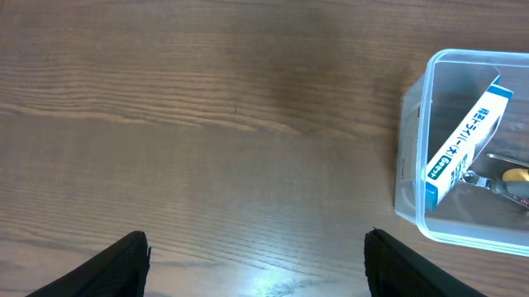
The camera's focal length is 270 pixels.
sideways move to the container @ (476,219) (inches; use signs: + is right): 10.2
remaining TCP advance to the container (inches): 7.3
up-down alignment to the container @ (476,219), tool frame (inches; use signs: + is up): -5.9
